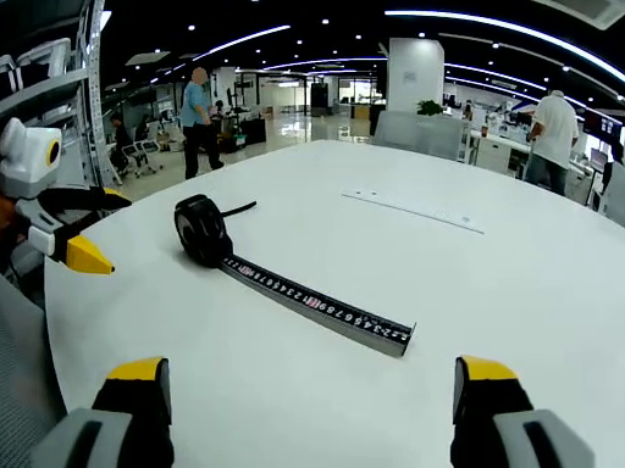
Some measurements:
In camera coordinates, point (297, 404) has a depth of 6.7 in.
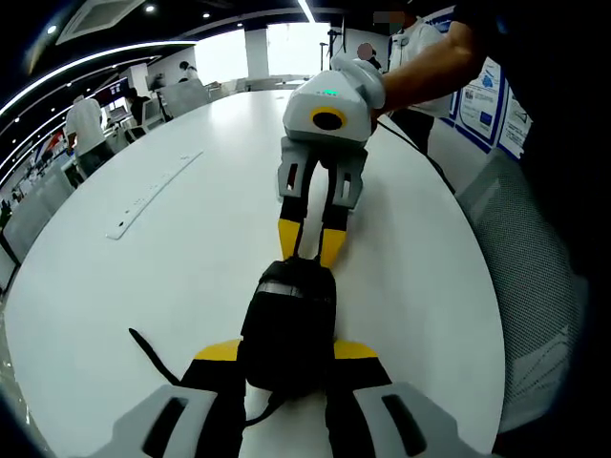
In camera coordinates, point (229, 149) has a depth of 16.4 in.
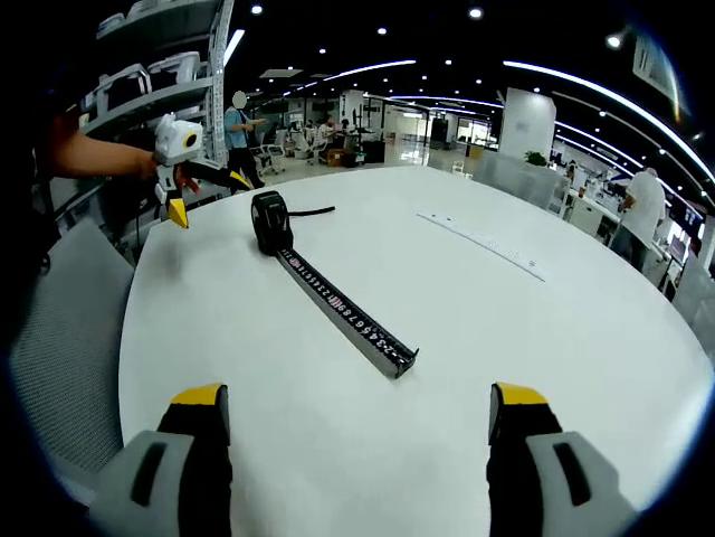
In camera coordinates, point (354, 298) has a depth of 9.7 in.
